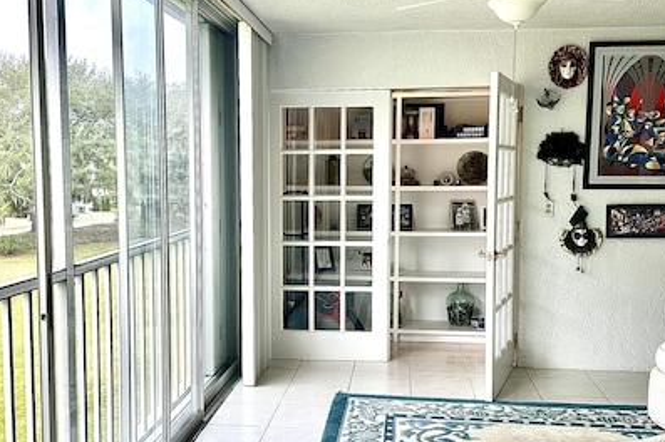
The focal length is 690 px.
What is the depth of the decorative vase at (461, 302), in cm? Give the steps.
Edges: (461, 283), (461, 327)
Physical size ~ 35.8 cm
Apparent size = 327 - 283 = 44 px
Distance = focal length * physical size / apparent size = 690 * 35.8 / 44 = 561.4 cm
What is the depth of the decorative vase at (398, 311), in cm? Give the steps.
Edges: (400, 289), (397, 328)
Physical size ~ 32.6 cm
Apparent size = sqrt((400 - 397)**2 + (328 - 289)**2) = 39 px
Distance = focal length * physical size / apparent size = 690 * 32.6 / 39 = 576.8 cm
